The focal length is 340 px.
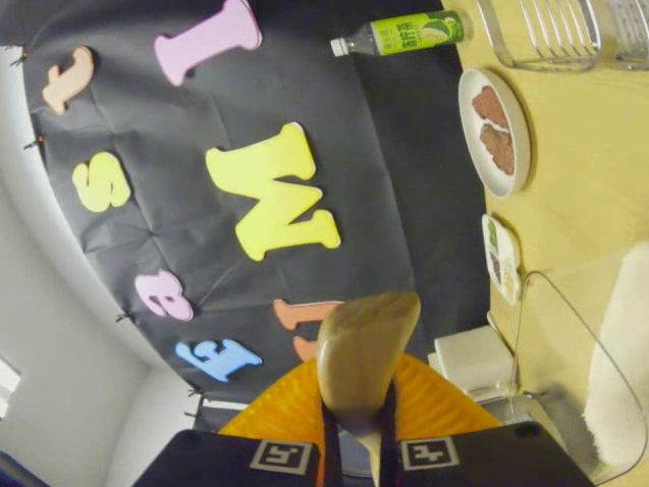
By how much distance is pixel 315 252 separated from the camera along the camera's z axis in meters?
0.87

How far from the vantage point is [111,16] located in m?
0.54

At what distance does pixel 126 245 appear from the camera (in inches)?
40.10

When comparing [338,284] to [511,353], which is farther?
[338,284]

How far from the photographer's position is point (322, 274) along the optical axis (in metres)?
0.90

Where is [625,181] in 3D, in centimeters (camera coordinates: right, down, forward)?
(24.4, -5.0, 17.7)

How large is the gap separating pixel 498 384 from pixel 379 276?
0.44m

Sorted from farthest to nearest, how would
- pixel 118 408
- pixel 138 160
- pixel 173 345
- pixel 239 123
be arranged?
pixel 118 408 > pixel 173 345 > pixel 138 160 > pixel 239 123

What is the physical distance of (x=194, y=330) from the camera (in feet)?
3.74

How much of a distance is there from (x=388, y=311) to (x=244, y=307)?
994mm

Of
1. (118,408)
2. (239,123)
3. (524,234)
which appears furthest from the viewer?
(118,408)

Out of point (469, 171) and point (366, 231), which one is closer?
point (469, 171)

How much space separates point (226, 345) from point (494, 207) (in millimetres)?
1035

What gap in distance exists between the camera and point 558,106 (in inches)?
9.41

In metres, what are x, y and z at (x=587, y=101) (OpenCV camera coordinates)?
(0.226, -0.134, 0.187)

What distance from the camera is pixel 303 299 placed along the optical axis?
937 mm

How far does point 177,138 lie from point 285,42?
0.41 metres

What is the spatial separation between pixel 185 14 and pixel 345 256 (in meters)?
0.82

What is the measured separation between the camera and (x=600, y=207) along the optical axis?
226mm

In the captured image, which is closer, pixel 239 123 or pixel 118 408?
pixel 239 123

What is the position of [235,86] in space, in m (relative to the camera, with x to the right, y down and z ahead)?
(-0.212, -0.404, 0.654)

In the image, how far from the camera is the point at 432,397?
9.4cm

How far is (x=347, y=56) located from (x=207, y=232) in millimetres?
661
